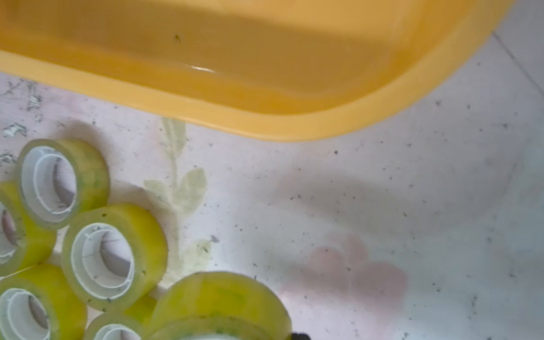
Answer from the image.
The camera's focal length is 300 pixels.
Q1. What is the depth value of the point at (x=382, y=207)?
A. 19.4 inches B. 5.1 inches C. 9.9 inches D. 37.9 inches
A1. B.

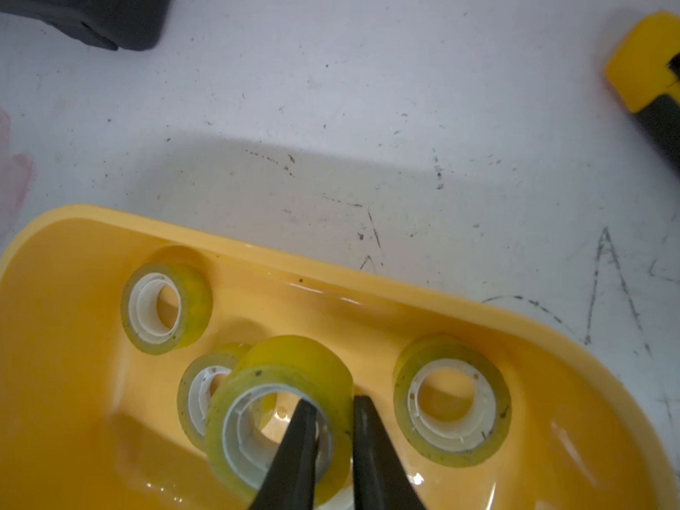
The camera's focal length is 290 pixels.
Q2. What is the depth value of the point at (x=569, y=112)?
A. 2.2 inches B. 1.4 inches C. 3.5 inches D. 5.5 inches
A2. D.

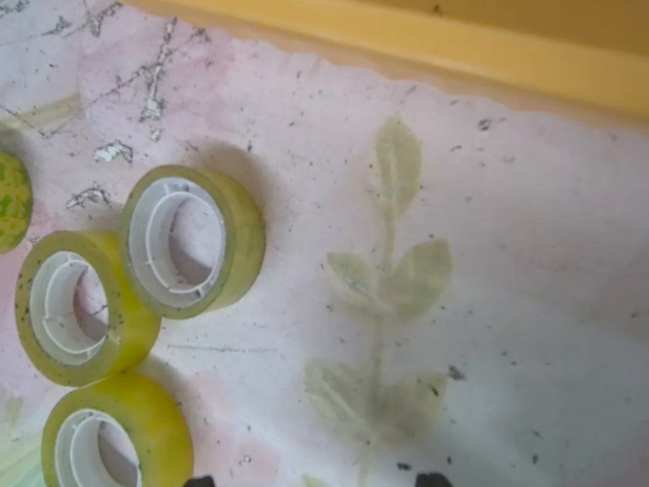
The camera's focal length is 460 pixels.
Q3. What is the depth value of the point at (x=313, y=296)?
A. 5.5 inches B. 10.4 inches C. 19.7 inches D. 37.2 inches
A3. A.

